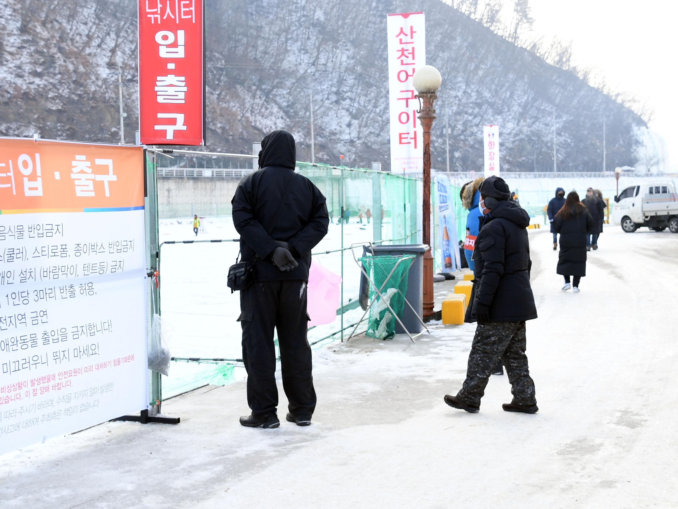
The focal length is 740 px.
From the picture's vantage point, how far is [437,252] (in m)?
17.5

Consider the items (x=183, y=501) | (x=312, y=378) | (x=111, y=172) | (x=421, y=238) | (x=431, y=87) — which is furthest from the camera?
(x=421, y=238)

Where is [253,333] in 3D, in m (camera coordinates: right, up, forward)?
(-0.59, -0.54, 5.07)

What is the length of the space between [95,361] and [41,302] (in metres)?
0.62

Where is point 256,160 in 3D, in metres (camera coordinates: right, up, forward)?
(-0.81, 0.92, 7.22)

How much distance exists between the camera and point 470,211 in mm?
10989

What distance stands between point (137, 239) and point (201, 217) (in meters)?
42.3

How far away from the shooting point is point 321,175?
27.9 ft

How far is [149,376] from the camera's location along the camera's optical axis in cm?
522

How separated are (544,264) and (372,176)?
32.2 feet

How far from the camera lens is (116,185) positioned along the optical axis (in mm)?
4819

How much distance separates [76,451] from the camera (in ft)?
15.2

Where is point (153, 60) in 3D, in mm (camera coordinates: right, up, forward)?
(-1751, 1829, 6979)

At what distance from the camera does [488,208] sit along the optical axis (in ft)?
18.6

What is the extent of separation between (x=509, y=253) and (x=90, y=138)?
78.8 meters

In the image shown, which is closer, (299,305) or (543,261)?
(299,305)

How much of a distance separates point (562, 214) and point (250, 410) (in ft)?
28.0

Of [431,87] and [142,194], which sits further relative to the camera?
[431,87]

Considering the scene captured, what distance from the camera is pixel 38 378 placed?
4198mm

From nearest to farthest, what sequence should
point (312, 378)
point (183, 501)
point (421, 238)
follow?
point (183, 501), point (312, 378), point (421, 238)

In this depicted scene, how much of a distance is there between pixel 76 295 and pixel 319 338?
15.8 feet

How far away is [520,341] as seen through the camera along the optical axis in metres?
5.56

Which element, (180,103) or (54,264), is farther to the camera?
(180,103)
